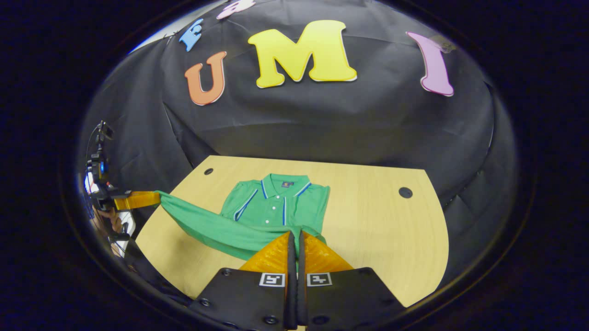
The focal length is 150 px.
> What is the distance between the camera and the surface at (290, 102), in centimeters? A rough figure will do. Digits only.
46
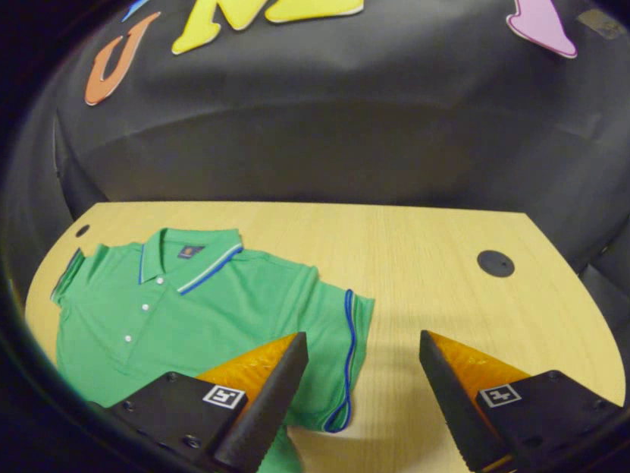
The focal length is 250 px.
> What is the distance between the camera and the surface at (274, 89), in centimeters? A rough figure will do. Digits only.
29
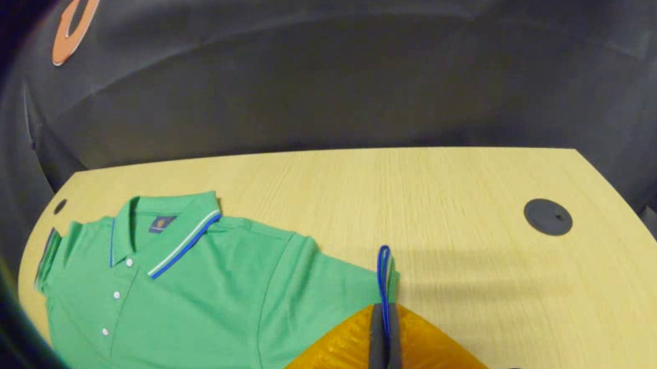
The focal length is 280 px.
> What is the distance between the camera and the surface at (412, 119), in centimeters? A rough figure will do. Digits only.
31
